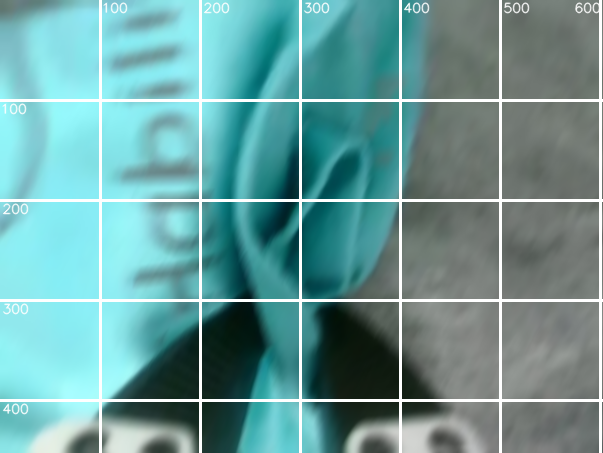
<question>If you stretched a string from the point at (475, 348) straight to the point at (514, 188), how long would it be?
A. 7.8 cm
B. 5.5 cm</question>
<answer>B</answer>
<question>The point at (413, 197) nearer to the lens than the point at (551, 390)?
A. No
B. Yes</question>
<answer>B</answer>
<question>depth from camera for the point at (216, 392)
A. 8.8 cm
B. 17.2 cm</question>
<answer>A</answer>
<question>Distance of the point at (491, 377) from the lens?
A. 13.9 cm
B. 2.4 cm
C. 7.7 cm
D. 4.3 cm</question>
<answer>A</answer>
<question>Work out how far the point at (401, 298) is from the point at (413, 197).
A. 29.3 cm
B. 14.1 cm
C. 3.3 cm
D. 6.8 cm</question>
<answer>C</answer>
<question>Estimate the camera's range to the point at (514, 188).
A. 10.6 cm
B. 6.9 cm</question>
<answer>A</answer>
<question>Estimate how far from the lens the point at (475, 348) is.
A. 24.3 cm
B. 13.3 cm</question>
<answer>B</answer>
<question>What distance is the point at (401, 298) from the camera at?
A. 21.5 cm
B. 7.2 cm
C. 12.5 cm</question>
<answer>C</answer>
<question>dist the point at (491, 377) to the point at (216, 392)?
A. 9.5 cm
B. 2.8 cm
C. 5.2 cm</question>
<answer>A</answer>
